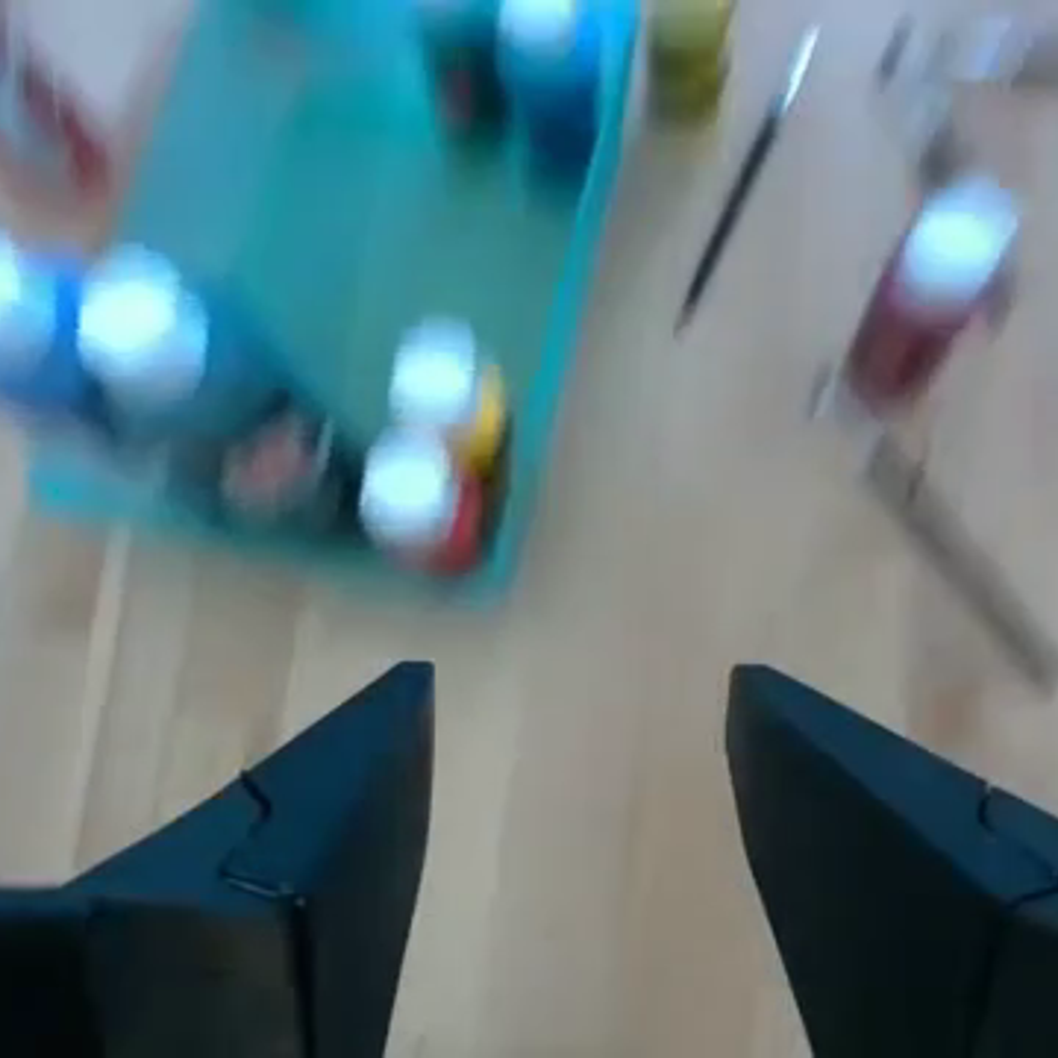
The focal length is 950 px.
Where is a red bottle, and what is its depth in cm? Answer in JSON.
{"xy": [941, 280], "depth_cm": 28.3}
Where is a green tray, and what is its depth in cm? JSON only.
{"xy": [368, 230], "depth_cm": 43.1}
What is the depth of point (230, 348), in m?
0.275
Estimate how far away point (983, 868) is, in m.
0.061
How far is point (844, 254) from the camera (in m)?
0.391
